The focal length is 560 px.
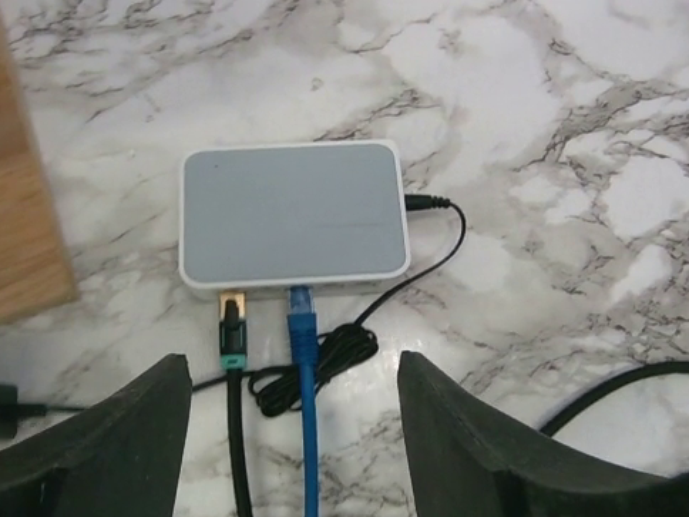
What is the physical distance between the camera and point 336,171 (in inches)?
10.54

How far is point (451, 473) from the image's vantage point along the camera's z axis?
0.291 feet

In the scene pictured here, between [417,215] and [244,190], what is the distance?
0.288 feet

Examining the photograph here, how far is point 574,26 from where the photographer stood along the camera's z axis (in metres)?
0.325

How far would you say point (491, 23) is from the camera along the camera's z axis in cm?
32.1

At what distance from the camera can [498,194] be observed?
0.960 ft

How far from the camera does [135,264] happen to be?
267mm

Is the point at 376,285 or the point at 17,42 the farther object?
the point at 17,42

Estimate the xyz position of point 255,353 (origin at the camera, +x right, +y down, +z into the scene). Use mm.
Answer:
(-42, 45, 260)

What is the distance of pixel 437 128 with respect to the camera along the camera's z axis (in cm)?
30.0

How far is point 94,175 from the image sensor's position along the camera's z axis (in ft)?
0.914

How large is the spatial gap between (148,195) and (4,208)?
6.6cm

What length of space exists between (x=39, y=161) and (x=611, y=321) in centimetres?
29.3

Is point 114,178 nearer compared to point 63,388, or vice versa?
point 63,388

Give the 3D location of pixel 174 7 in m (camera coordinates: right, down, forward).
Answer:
(-0.093, -0.137, 0.309)

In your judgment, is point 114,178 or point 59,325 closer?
point 59,325

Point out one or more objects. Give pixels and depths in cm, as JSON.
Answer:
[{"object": "green plug", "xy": [231, 336], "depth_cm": 24.4}, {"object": "switch", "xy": [292, 212], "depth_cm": 26.1}, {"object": "blue plug", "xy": [302, 302], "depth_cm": 25.1}]

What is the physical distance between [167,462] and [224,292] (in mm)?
140
